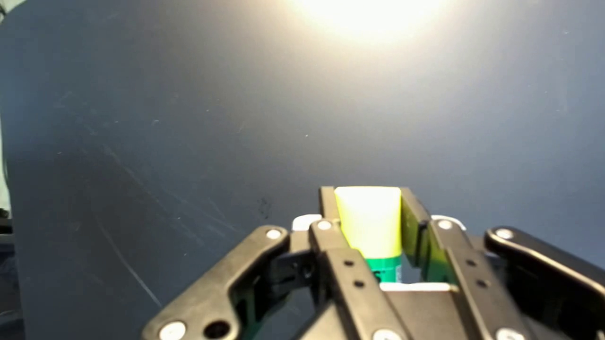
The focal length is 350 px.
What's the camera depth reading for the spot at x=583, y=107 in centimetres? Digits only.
26.7
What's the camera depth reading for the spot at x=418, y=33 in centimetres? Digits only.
31.9
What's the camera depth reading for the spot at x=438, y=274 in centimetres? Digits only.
11.0
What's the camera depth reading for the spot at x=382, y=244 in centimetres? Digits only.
15.1
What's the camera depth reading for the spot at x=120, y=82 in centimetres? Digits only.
39.9
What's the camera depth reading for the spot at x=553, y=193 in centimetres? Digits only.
25.8
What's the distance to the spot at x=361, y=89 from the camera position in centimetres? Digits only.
32.0
